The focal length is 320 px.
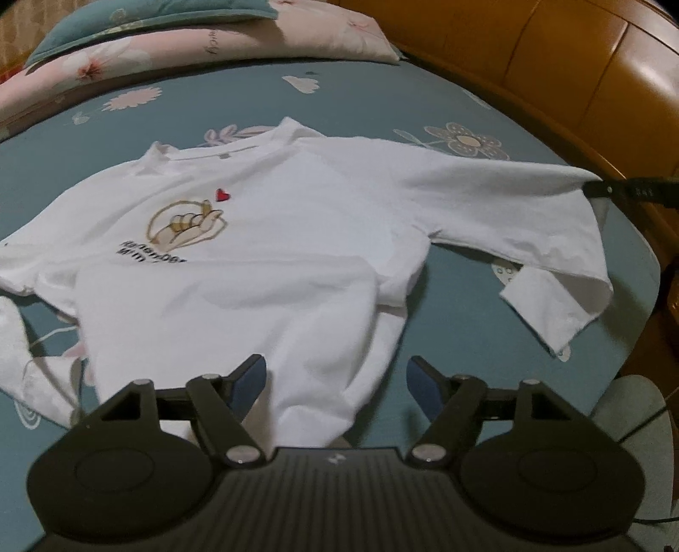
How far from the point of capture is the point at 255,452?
62 millimetres

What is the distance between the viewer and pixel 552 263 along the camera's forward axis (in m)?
0.277

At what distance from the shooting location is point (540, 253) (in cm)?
28.3

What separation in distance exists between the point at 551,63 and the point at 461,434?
2.915ft

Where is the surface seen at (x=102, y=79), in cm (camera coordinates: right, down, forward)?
(-58.7, -51.8, 49.3)

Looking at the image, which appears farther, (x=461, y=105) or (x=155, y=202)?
(x=461, y=105)

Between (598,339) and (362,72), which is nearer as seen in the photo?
(598,339)

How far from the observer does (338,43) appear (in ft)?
2.345

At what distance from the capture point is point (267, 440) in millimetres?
144

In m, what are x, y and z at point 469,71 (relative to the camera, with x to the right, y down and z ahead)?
(0.393, -0.635, 0.717)

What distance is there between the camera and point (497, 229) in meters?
0.300

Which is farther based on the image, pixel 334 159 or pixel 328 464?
pixel 334 159

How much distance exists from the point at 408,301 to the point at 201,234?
19.4 centimetres

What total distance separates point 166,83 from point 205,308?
2.346 ft

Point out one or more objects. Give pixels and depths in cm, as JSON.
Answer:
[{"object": "white sweatshirt", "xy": [272, 238], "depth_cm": 28.0}, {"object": "teal bedsheet", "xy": [425, 102], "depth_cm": 60.6}]

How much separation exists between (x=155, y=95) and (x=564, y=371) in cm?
83.6

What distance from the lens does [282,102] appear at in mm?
497

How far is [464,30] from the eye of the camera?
66.4cm
